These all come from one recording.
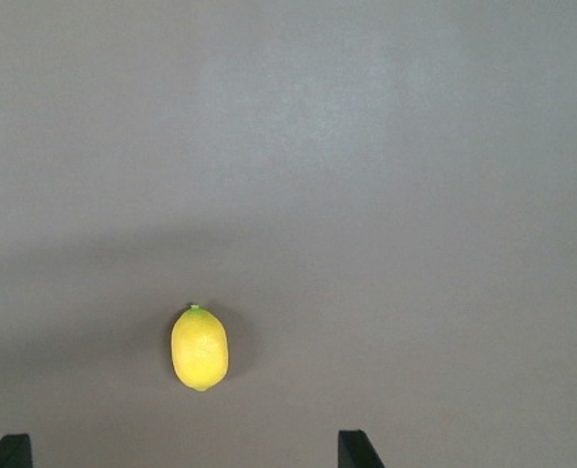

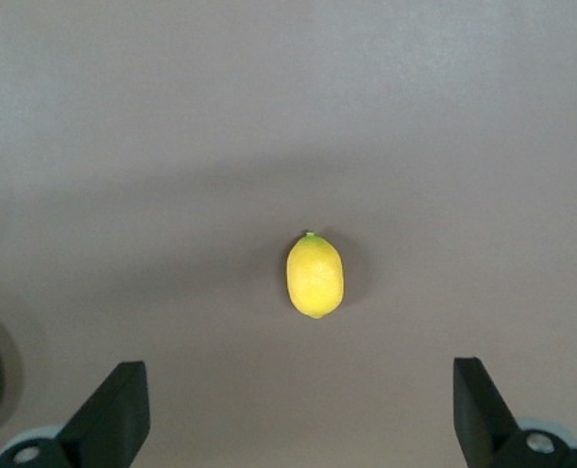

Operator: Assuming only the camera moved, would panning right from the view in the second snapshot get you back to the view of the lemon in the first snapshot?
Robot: yes
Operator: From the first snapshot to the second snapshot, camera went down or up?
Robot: down
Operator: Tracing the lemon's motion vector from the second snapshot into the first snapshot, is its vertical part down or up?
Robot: down
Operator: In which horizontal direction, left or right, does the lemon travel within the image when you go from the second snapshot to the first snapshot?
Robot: left
